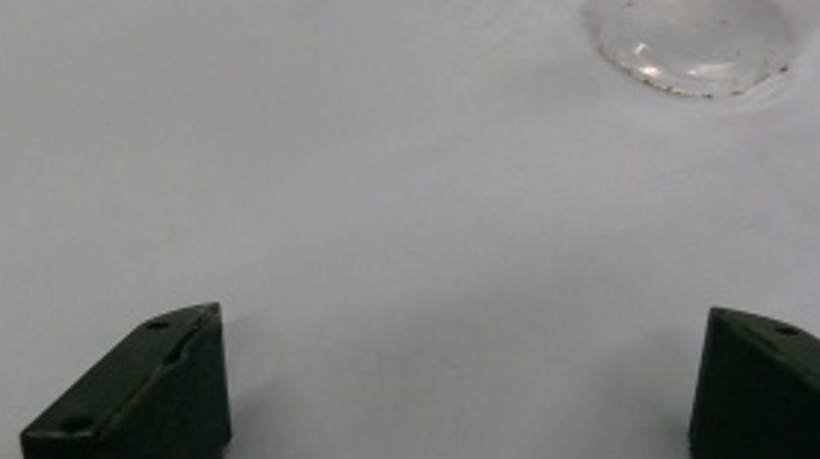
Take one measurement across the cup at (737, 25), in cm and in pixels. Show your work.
Real size ≈ 5.6 cm
Edges: (590, 25), (818, 25)
Size in pixels = 818 - 590 = 228 px
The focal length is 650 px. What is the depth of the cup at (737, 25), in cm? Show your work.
Distance from the camera = focal length · real size / size in pixels = 650 · 5.6 / 228 = 16.0 cm
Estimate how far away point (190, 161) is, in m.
0.133
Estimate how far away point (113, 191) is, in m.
0.129
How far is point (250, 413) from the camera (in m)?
0.106
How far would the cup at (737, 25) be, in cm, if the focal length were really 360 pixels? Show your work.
Distance from the camera = focal length · real size / size in pixels = 360 · 5.6 / 228 = 8.8 cm
